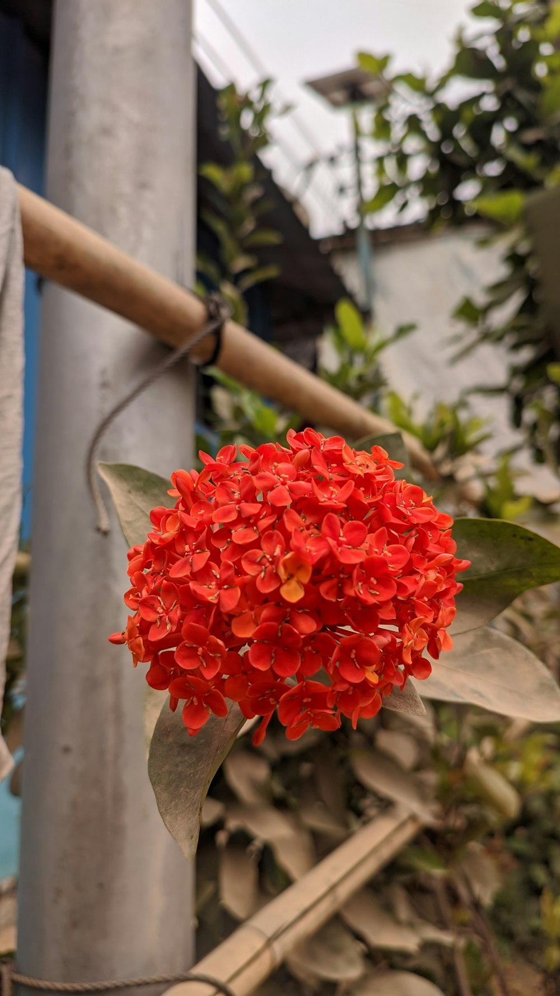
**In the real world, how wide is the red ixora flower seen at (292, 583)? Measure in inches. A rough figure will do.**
4

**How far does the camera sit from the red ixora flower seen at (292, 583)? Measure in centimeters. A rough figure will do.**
24

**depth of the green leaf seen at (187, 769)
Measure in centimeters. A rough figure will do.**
25

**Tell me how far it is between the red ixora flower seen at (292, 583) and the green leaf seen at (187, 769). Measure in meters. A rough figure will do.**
0.07

